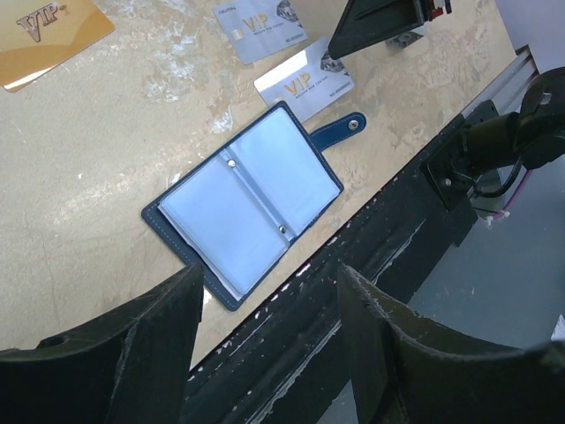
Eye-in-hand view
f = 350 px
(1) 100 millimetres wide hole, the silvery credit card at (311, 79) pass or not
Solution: Yes
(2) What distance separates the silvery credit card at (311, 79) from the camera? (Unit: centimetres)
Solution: Approx. 33.7 centimetres
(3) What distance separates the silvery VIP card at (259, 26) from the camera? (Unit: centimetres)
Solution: Approx. 31.2 centimetres
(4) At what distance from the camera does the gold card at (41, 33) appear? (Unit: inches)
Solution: Approx. 8.8 inches
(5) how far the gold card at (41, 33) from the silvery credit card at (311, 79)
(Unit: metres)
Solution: Approx. 0.217 metres
